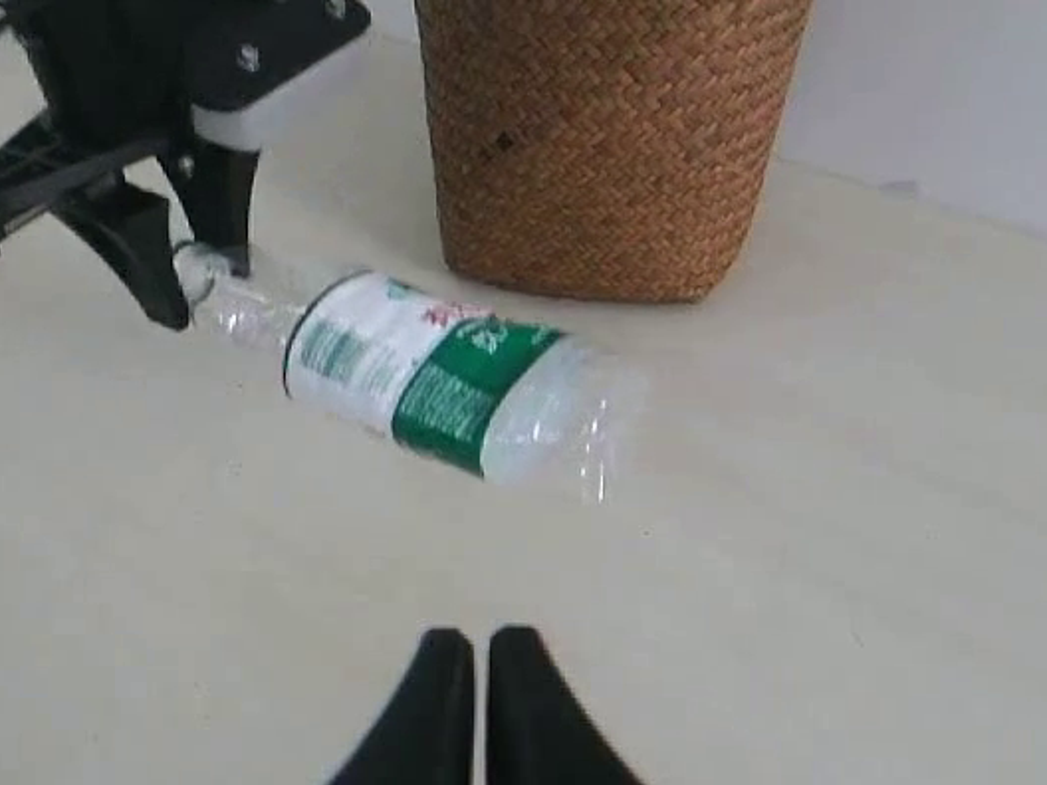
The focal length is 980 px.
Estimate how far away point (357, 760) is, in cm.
8.5
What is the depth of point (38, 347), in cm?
57.2
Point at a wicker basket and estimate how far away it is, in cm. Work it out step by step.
Position in the image: (603, 129)
Opposite edges: (435, 150), (770, 150)
Size in the image = 770 - 435 = 335 px
True size ~ 18.5 cm
Distance from the camera = focal length * true size / size in the image = 980 * 18.5 / 335 = 54.1 cm
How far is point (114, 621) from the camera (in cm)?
43.1
